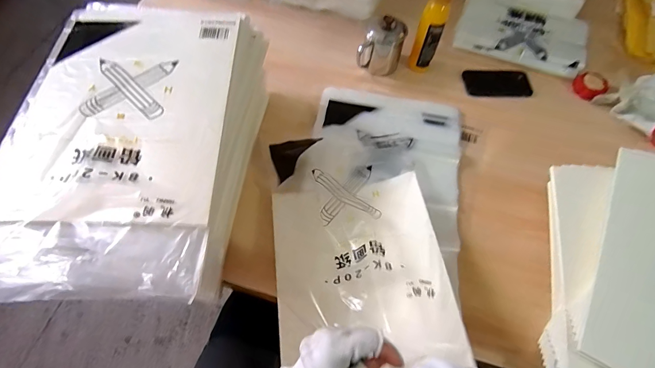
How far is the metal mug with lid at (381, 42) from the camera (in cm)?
74.4
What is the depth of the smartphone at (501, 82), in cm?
76.8
